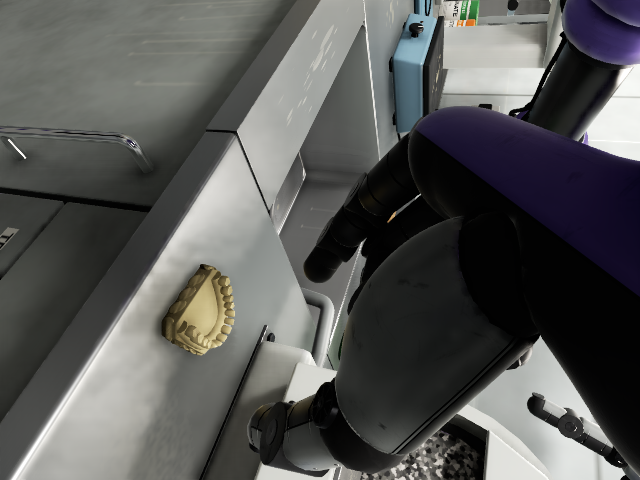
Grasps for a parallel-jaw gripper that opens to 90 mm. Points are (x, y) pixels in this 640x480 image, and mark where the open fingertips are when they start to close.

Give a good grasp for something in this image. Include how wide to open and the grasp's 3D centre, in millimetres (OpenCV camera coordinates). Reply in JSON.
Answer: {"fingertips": [[183, 362], [211, 257]], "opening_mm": 90, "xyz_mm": [-103, 58, 366]}

